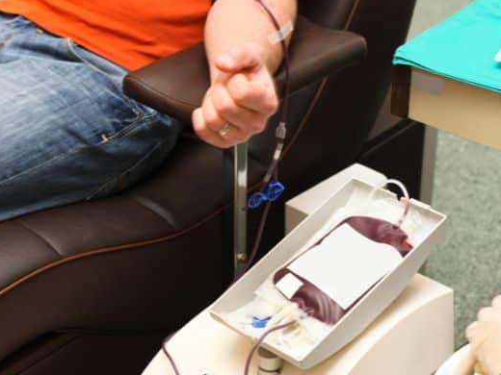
**Question:** Ignore everything else; how wide is the white plastic tray seen at (x=314, y=233)?
**Answer:** 0.4 feet wide.

**Question:** How broad is the white label on blood bag seen at (x=346, y=264)?
**Answer:** Looks like 0.3 feet.

**Question:** What's the length of the vector from the chair armrest seen at (x=193, y=72) to the white plastic tray seen at (x=314, y=233)?
**Answer:** They're about 0.8 feet apart.

**Question:** What's your best estimate of how long the white plastic tray seen at (x=314, y=233) is?
**Answer:** It's about 0.9 feet long.

